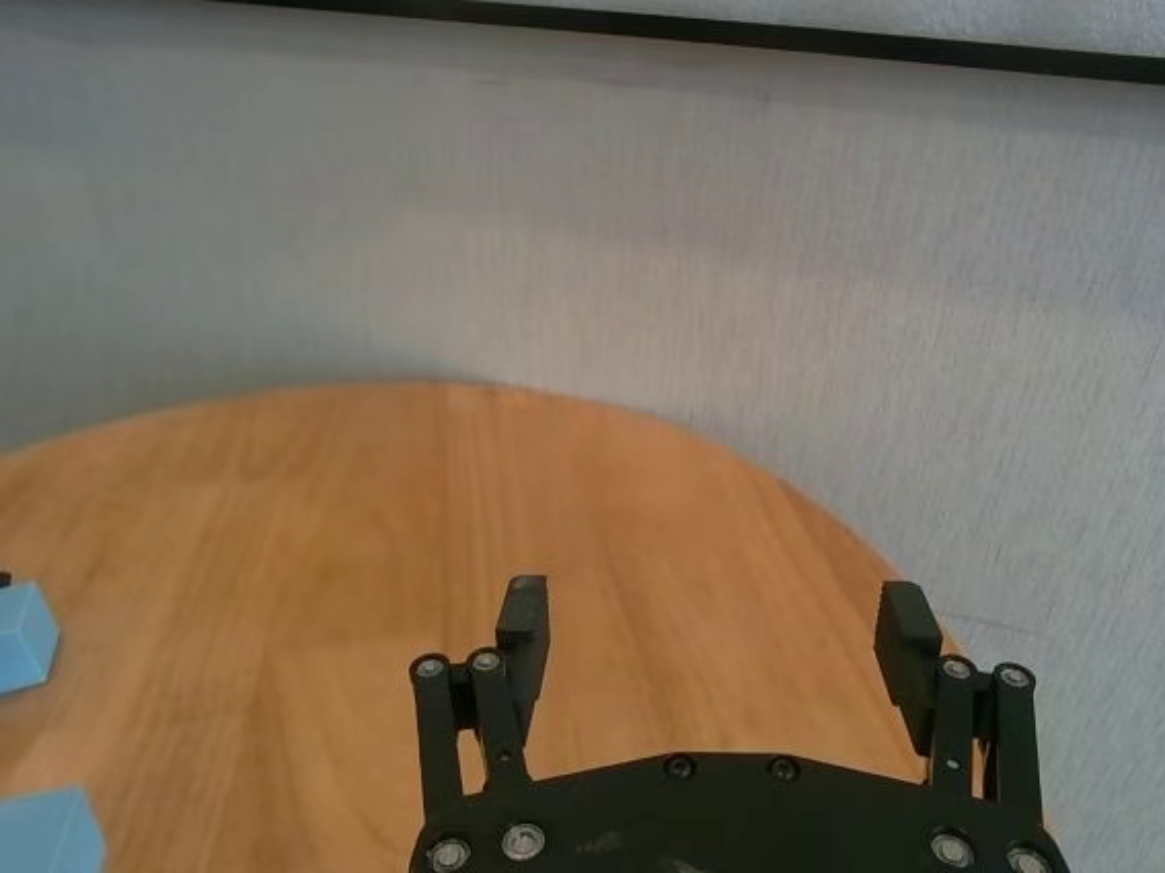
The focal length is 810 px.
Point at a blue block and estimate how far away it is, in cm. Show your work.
Pixel: (29, 631)
Opposite edges: (29, 582), (29, 685)
Size in the image = 685 - 582 = 103 px
True size ≈ 4.1 cm
Depth = focal length × true size / size in the image = 810 × 4.1 / 103 = 32.2 cm
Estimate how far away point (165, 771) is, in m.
0.300
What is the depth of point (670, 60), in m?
0.446
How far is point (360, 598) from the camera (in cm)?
38.5
